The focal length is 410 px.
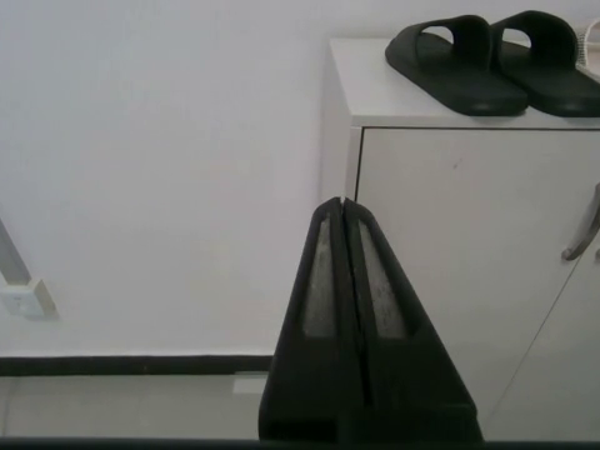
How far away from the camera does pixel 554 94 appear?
0.310 meters

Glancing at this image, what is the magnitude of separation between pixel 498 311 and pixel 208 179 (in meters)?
0.448

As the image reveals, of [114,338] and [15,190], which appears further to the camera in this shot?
[114,338]

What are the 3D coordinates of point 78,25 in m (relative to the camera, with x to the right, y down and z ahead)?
(-0.280, -0.251, 0.513)

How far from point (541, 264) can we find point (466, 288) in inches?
3.04

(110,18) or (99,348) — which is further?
(99,348)

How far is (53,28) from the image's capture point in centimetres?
51.4

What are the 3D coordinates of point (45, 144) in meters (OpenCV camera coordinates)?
(-0.376, -0.119, 0.601)

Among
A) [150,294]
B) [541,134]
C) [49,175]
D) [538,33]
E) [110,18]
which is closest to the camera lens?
[541,134]

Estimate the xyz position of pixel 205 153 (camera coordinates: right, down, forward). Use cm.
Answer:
(-14.3, -10.9, 61.7)

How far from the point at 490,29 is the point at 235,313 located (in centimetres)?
65.2

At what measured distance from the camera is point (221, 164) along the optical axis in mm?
627

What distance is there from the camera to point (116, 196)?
65.5 cm

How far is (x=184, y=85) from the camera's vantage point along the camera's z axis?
0.561 meters

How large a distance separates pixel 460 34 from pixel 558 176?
0.163 metres

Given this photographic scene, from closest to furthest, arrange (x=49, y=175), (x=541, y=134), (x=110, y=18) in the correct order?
(x=541, y=134) → (x=110, y=18) → (x=49, y=175)

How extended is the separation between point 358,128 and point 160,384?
821mm

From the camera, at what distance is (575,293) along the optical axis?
43.3cm

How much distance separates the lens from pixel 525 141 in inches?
12.56

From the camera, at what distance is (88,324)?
0.829 metres

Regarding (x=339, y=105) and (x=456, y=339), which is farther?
(x=456, y=339)

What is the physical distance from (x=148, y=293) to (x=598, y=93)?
74.3 centimetres

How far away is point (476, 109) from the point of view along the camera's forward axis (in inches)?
11.80
